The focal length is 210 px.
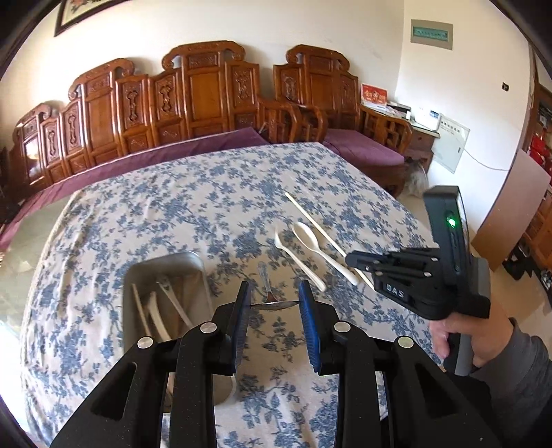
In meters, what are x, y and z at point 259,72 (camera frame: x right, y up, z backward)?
(-0.106, 1.073, -1.098)

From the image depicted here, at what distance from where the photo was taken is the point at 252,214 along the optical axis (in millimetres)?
438

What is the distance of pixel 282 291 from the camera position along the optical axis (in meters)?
0.309

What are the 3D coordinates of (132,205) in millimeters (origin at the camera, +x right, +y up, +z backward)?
(-364, 74, -448)

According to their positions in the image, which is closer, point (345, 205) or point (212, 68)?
point (345, 205)

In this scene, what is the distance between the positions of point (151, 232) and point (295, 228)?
0.291 meters

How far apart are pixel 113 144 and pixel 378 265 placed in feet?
4.869

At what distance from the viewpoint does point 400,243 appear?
0.397m

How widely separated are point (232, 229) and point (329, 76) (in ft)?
4.852

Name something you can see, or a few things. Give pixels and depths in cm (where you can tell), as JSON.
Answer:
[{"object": "metal spoon", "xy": [274, 304]}, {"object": "metal tray", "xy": [166, 272], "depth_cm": 29.2}, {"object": "floral tablecloth", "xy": [193, 207], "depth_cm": 45.0}]

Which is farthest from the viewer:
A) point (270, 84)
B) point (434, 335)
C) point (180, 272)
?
point (270, 84)

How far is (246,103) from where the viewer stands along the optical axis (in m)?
1.159

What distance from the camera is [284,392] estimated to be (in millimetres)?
201

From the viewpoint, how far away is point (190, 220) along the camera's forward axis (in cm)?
41.2

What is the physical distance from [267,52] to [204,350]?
1587 mm

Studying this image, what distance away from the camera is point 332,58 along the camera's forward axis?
1124 mm

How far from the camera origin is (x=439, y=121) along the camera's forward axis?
1.153 metres
